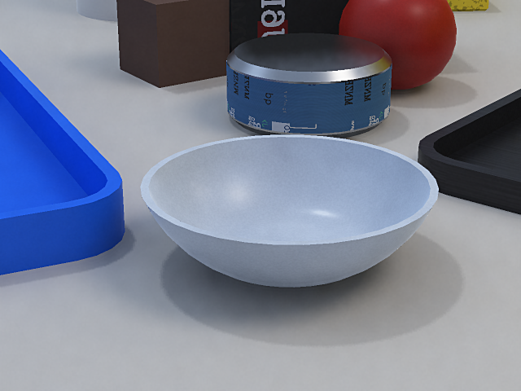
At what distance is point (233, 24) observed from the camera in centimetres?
64.7

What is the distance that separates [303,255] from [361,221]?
77mm

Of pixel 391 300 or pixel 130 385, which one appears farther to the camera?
pixel 391 300

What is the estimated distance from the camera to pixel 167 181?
43.2 centimetres

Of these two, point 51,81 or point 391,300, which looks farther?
point 51,81

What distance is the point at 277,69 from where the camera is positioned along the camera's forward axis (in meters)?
0.542

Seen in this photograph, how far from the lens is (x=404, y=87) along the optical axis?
0.619 m

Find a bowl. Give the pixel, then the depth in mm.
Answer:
[289, 206], 456 mm

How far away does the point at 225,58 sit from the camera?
65.4 cm

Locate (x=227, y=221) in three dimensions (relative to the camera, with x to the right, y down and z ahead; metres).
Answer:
(-0.013, 0.010, 0.444)

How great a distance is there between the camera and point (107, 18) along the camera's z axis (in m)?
0.786

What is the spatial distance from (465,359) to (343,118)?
21.1cm

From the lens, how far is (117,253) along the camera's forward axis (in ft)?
1.412

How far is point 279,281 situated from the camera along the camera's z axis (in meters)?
0.386

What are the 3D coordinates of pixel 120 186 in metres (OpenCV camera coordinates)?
(-0.055, -0.004, 0.436)

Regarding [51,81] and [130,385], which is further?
[51,81]

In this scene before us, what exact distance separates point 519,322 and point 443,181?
0.384 feet

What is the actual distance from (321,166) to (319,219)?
0.95 inches
